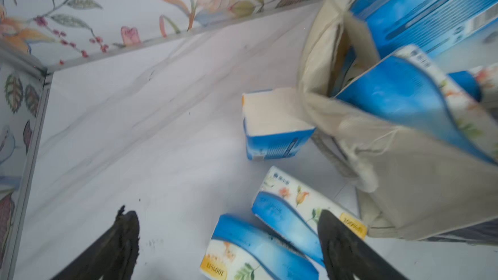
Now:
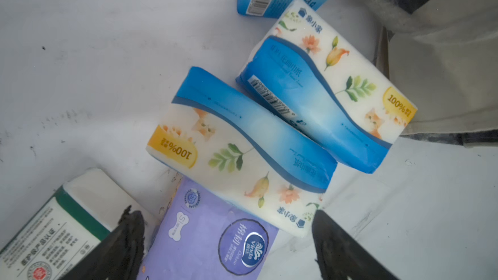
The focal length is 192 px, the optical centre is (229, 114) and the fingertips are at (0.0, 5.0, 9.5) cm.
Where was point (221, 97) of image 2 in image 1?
[237, 233]
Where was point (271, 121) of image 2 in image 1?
[269, 245]
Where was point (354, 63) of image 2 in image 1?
[314, 200]
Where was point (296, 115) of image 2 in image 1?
[286, 238]
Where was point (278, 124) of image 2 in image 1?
[274, 246]
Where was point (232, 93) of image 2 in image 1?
[244, 229]
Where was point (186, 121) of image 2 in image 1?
[219, 250]
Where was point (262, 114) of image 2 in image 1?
[263, 241]
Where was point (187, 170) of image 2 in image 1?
out of view
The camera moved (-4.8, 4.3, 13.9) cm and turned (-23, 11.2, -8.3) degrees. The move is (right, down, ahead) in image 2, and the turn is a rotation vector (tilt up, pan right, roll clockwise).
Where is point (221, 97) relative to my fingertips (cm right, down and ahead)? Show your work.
Same point in image 1: (237, 233)
Lens distortion: small, but non-square pixels can throw off triangulation
Depth ~ 13.4 cm
Right of the camera = (x - centre x) * depth / focal length = (221 - 229) * 13.4 / 192 = -0.6 cm
Down from the camera = (y - centre y) * depth / focal length = (97 - 114) * 13.4 / 192 = -1.2 cm
Offset = (right, down, depth) - fingertips = (-0.6, -1.2, 13.4) - (0.0, 5.0, 9.5) = (-0.6, -6.2, 3.9) cm
Is that point where the fingertips would close? no
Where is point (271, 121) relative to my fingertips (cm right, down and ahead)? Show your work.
Same point in image 1: (269, 245)
Lens distortion: small
Corrected for the turn = (269, 245) rotated by (23, -11.2, 8.3) degrees = (216, 153)
Shift in x = 216 - 271 = -55 px
Pixels from centre = 216 - 229 = -13 px
Depth = (focal length * move right - pixels from centre * move ahead) / shift = (192 * (-4.8) - (-13) * 13.9) / (-55) = (-921.6 - (-180.7)) / (-55) = -740.9 / (-55) = 13.5 cm
Right of the camera = (x - centre x) * depth / focal length = (271 - 229) * 13.5 / 192 = 3.0 cm
Down from the camera = (y - centre y) * depth / focal length = (121 - 114) * 13.5 / 192 = 0.5 cm
Offset = (right, down, depth) - fingertips = (3.0, 0.5, 13.5) - (0.0, 5.0, 9.5) = (3.0, -4.5, 4.0) cm
Is that point where the fingertips would close? no
